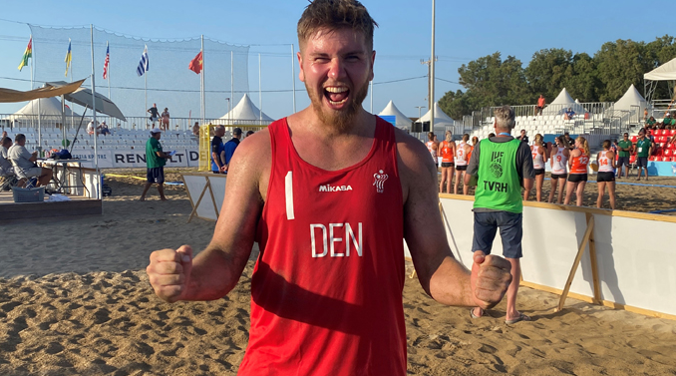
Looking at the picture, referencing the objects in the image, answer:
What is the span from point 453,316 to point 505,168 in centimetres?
150

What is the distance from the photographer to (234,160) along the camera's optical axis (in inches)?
63.7

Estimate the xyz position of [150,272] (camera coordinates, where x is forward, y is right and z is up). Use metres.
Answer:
(1.33, -0.44, -0.20)

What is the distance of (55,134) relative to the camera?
2784 centimetres

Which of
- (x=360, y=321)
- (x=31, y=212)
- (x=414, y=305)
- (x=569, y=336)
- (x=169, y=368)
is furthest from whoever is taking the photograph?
(x=31, y=212)

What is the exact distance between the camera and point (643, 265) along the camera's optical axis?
5.48m

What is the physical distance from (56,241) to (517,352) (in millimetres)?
7254

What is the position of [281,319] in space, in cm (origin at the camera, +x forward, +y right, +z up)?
(152, -15, -35)

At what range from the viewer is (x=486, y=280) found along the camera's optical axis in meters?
1.38

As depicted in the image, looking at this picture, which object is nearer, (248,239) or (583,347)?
(248,239)

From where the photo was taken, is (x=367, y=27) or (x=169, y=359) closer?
(x=367, y=27)

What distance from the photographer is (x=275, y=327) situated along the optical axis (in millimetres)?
1529

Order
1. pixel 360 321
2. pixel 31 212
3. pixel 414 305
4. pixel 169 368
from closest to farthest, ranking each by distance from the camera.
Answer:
pixel 360 321, pixel 169 368, pixel 414 305, pixel 31 212

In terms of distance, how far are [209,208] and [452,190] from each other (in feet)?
26.7

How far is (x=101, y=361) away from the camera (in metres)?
4.25

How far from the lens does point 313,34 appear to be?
1580mm

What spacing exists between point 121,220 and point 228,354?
7269 mm

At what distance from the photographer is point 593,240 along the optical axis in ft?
19.1

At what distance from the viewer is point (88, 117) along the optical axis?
92.5 feet

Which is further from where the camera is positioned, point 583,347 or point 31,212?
point 31,212

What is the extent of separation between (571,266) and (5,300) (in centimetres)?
576

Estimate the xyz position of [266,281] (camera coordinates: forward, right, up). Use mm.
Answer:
(1530, -190, -250)

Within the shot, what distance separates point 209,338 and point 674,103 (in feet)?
122
